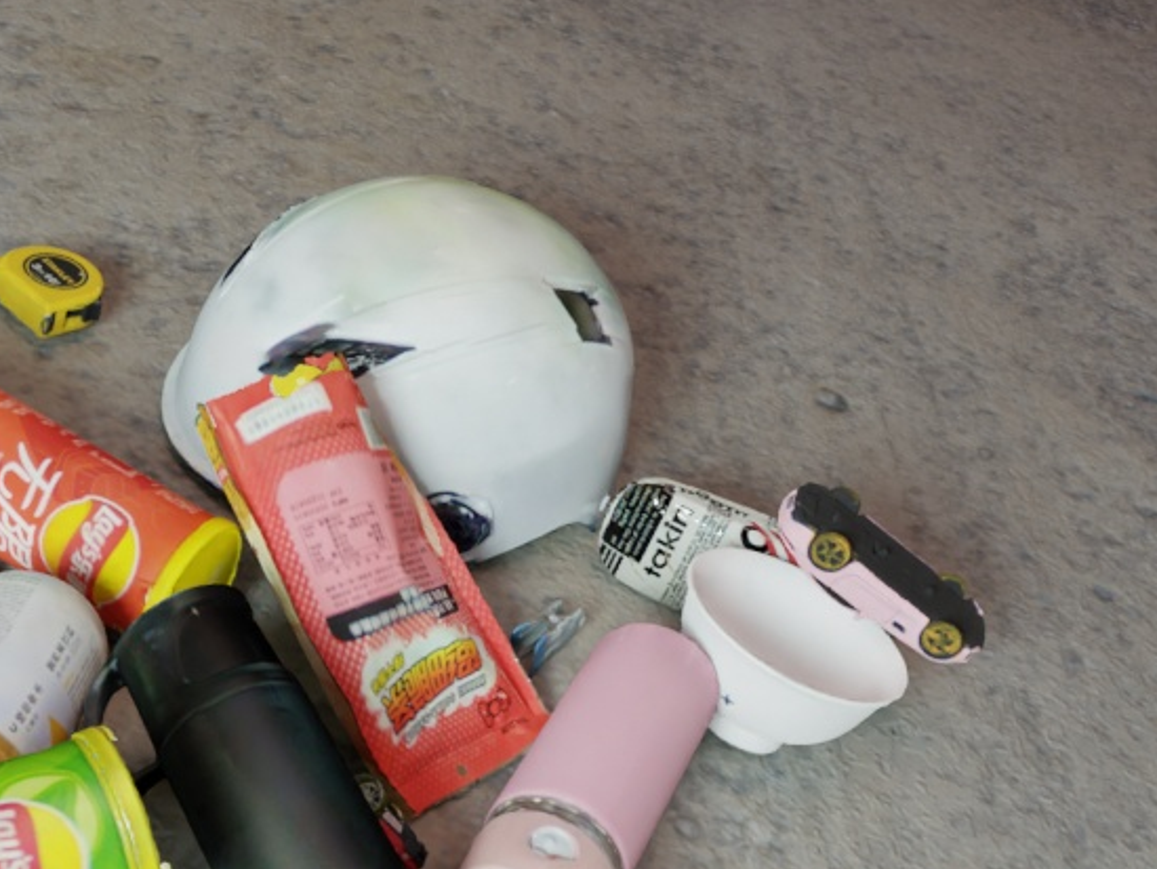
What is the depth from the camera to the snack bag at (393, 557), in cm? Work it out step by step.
Opposite edges: (261, 377), (479, 781)
Physical span across the line of sight: about 21.0 cm
Apparent span = sqrt((479 - 261)^2 + (781 - 377)^2) = 459 px
Focal length: about 1930 px
Distance from the camera = focal length * physical span / apparent span = 1930 * 21.0 / 459 = 88.3 cm
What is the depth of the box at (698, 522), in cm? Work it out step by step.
Opposite edges: (613, 494), (791, 559)
Physical span across the line of sight: about 9.9 cm
Apparent span = sqrt((791 - 613)^2 + (559 - 494)^2) = 189 px
Distance from the camera = focal length * physical span / apparent span = 1930 * 9.9 / 189 = 101.1 cm
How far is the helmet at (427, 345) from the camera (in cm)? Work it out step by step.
Opposite edges: (162, 383), (632, 383)
Physical span across the line of sight: about 24.9 cm
Apparent span = 632 - 162 = 470 px
Distance from the camera = focal length * physical span / apparent span = 1930 * 24.9 / 470 = 102.2 cm
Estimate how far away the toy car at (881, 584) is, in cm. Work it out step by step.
Opposite edges: (785, 494), (977, 650)
Physical span across the line of sight: about 12.3 cm
Apparent span = sqrt((977 - 785)^2 + (650 - 494)^2) = 247 px
Distance from the camera = focal length * physical span / apparent span = 1930 * 12.3 / 247 = 96.1 cm
